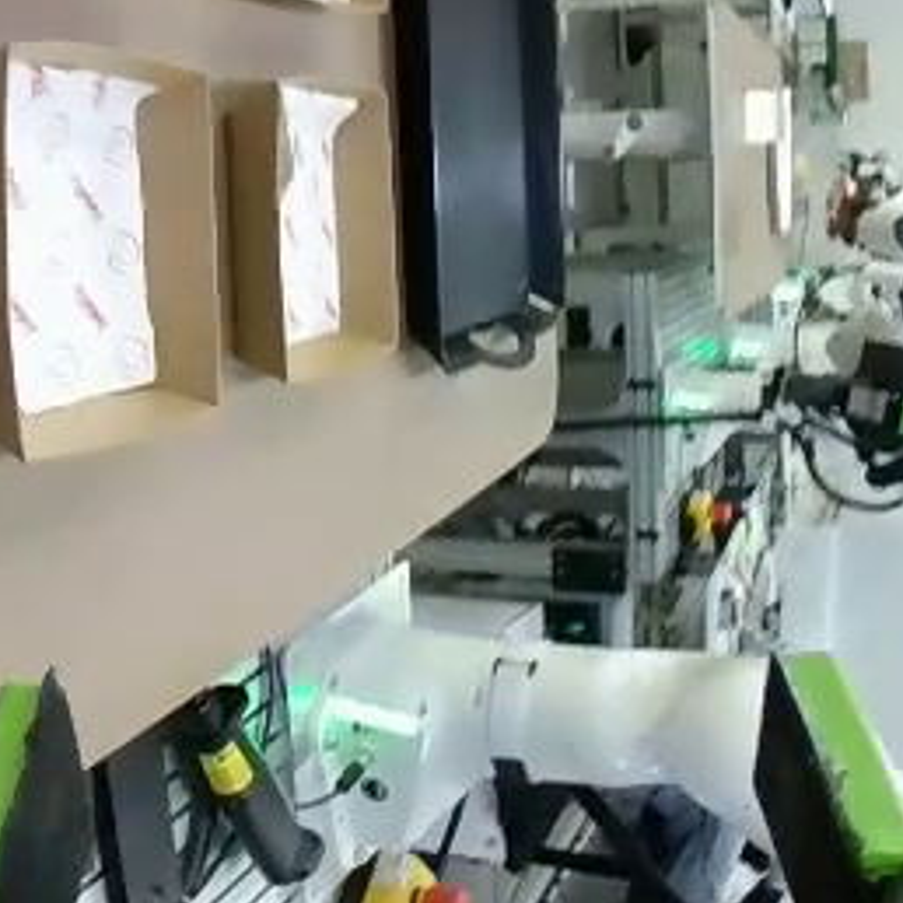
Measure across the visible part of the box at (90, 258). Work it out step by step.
Real size ≈ 15.5 cm
Edge pixels: (83, 45), (97, 447)
Size in the image = √((97 - 83)² + (447 - 45)²) = 402 px
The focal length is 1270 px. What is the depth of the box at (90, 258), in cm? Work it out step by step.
Distance = focal length × real size / size in the image = 1270 × 15.5 / 402 = 49.0 cm
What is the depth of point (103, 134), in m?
0.504
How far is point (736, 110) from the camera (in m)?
2.458
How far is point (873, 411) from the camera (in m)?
0.955
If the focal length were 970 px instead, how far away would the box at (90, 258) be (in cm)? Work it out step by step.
Distance = focal length × real size / size in the image = 970 × 15.5 / 402 = 37.4 cm
